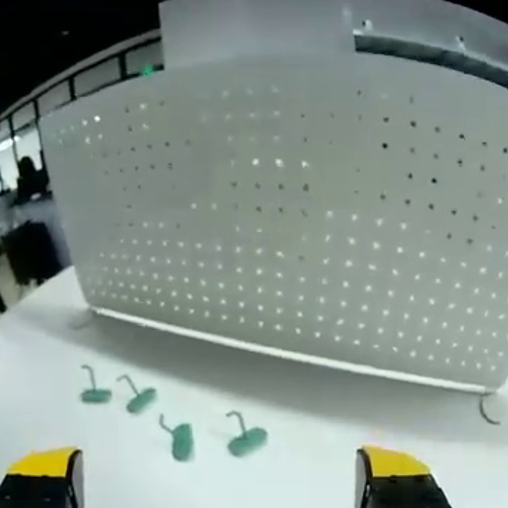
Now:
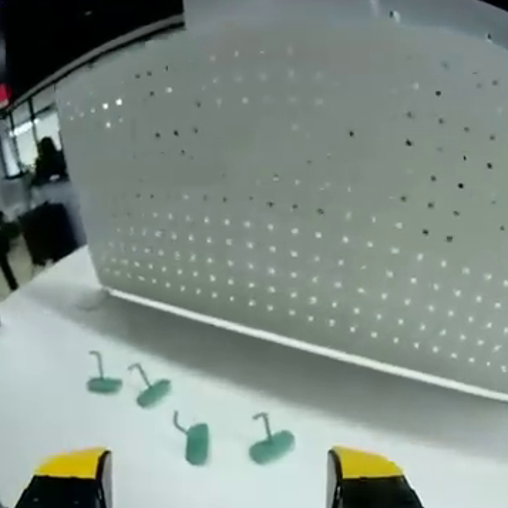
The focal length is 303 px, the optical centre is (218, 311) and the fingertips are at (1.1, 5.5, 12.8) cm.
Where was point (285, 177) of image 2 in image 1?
[260, 204]
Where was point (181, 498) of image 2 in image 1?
[169, 493]
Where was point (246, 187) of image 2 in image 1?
[220, 213]
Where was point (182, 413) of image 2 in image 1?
[167, 416]
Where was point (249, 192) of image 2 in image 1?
[223, 218]
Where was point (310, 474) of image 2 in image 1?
[284, 466]
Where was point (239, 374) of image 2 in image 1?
[219, 380]
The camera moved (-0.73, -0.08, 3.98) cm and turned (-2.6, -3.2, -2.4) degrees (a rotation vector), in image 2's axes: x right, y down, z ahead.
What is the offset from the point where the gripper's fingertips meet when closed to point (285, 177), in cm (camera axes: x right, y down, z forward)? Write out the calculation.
Match in image 1: (260, 204)
Lens distortion: too large to triangulate
Estimated depth ≈ 26.0 cm
Right of the camera ≈ 6.3 cm
Down from the camera ≈ -12.7 cm
From the fingertips = (right, down, depth) - fingertips = (6.3, -12.7, 26.0) - (1.1, 5.5, 12.8) = (5.2, -18.2, 13.2) cm
Between the fingers? no
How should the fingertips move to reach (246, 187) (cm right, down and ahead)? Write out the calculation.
Match in image 1: (220, 213)
Lens distortion: too large to triangulate
Estimated depth ≈ 28.5 cm
Right of the camera ≈ 2.8 cm
Down from the camera ≈ -12.6 cm
From the fingertips = (right, down, depth) - fingertips = (2.8, -12.6, 28.5) - (1.1, 5.5, 12.8) = (1.7, -18.1, 15.7) cm
Between the fingers? no
